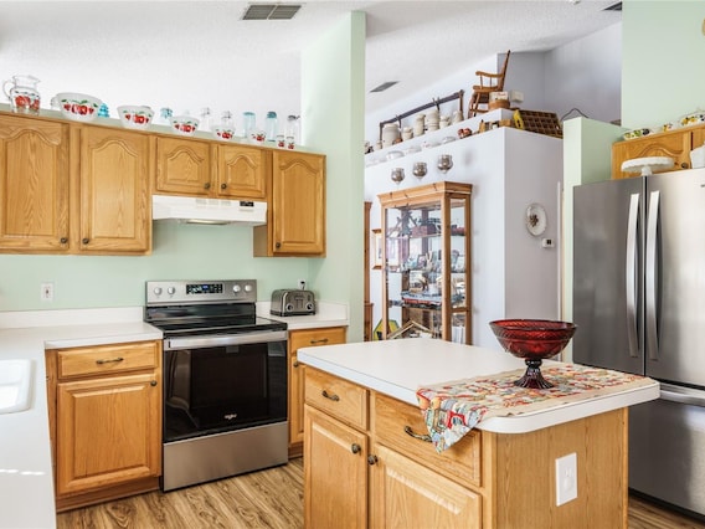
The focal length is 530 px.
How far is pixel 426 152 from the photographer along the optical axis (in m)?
5.26

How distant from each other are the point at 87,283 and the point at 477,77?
3.92 metres

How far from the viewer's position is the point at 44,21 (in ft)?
10.9

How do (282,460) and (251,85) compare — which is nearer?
(282,460)

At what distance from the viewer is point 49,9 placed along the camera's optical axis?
315 centimetres

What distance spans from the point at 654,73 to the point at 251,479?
12.1 feet

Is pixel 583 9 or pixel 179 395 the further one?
pixel 583 9

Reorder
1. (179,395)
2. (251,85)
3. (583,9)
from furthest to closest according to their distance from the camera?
(251,85), (583,9), (179,395)

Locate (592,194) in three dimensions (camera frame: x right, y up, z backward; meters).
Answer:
(1.40, 0.41, -3.08)

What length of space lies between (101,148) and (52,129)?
257 mm

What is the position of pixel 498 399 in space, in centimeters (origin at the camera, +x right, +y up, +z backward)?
(39, -36, -141)

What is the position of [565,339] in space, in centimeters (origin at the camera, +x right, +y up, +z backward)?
(58, -20, -144)

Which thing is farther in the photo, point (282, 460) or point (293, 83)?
point (293, 83)

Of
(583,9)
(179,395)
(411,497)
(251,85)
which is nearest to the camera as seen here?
(411,497)

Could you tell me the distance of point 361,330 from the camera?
12.1 ft

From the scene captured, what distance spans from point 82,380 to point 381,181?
3.89 m

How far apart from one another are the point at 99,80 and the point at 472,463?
453cm

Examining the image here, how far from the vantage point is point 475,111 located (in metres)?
4.90

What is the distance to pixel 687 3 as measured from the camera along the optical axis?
11.1ft

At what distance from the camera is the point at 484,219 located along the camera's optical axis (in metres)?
4.66

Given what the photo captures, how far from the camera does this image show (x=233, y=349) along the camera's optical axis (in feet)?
10.3

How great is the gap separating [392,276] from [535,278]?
4.21 ft

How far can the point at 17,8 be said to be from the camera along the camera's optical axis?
3074 mm
